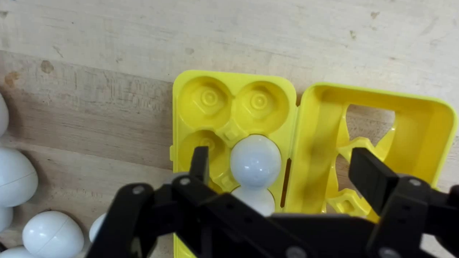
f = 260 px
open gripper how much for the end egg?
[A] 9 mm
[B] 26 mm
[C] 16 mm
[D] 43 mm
D
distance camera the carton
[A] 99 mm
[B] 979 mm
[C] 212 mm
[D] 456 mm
C
